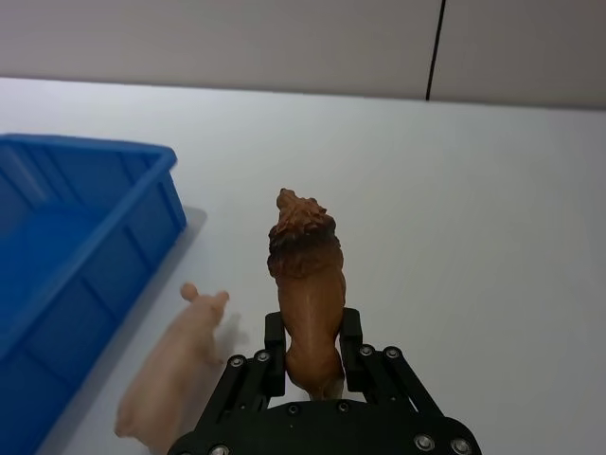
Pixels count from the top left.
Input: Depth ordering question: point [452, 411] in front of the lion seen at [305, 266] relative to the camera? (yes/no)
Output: No.
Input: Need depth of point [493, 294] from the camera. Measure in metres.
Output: 0.257 m.
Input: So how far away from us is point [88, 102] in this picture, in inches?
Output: 20.1 in.
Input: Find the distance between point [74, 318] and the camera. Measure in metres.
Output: 0.215 m.
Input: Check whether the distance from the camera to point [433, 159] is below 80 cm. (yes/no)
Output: Yes.
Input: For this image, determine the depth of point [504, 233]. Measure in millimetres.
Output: 294 mm.
